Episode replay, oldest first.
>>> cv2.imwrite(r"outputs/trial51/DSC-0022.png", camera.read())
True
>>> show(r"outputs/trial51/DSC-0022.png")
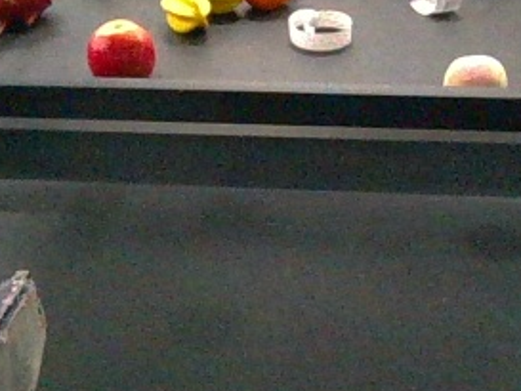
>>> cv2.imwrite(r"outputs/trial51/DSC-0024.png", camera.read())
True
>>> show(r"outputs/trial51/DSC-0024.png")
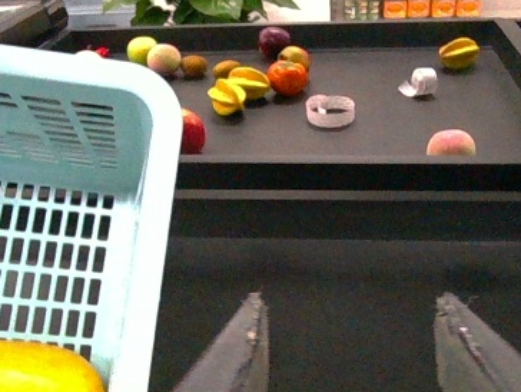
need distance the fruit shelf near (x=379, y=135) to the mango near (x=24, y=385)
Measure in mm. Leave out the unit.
782
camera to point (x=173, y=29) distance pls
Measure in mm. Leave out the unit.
1536
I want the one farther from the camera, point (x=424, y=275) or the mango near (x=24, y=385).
point (x=424, y=275)
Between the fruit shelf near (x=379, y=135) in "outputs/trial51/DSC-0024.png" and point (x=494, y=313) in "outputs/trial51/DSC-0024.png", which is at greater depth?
fruit shelf near (x=379, y=135) in "outputs/trial51/DSC-0024.png"
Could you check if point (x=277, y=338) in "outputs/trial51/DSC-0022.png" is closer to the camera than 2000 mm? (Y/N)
Y.
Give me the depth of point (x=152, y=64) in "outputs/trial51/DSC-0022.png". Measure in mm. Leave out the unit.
1061
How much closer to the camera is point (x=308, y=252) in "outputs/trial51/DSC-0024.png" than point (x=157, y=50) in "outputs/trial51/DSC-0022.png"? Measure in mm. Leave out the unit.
346
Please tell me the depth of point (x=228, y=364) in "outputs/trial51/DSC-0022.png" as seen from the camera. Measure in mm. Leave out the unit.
658
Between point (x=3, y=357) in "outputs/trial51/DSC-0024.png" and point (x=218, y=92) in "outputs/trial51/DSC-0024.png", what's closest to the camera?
point (x=3, y=357) in "outputs/trial51/DSC-0024.png"
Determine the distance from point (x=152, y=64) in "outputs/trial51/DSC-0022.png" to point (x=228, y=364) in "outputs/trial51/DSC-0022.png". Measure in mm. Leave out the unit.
534
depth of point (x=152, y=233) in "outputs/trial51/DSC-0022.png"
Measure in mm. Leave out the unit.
796
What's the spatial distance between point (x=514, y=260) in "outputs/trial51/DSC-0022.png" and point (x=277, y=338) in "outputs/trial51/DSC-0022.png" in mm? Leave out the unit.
248
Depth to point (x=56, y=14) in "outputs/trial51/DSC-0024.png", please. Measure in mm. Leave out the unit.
1645
